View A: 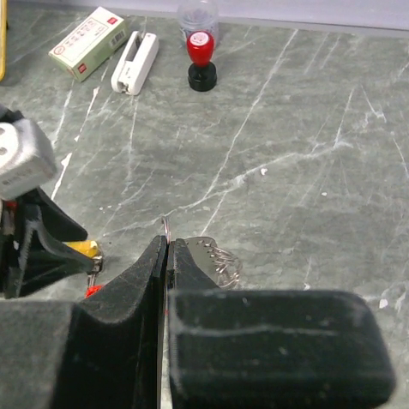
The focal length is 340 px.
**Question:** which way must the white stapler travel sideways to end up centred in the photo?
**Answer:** right

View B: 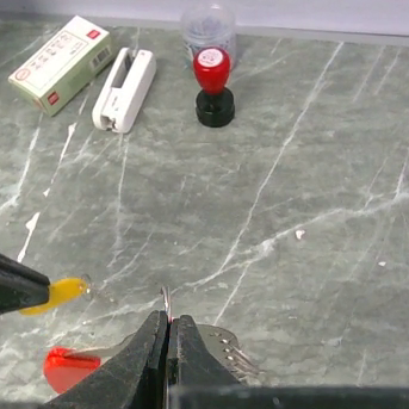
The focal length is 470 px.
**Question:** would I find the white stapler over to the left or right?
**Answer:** left

